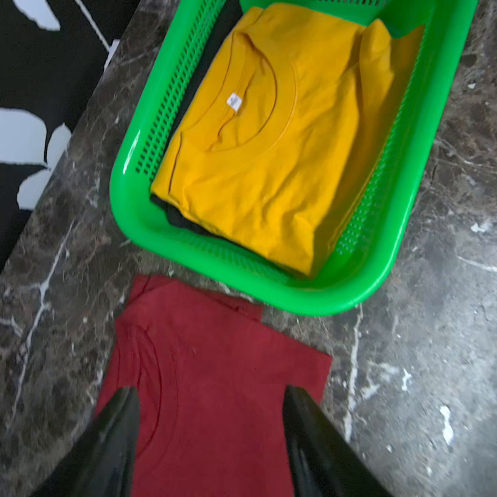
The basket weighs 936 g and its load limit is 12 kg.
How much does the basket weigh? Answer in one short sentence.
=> The basket weighs 936 g.
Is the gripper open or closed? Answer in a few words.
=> It is open.
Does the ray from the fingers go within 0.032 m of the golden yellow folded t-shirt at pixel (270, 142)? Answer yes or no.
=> No.
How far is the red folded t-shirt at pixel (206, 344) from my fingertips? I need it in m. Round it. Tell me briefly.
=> Estimated at 0.23 m.
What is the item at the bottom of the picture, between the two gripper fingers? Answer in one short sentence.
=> It is a folded red t-shirt.
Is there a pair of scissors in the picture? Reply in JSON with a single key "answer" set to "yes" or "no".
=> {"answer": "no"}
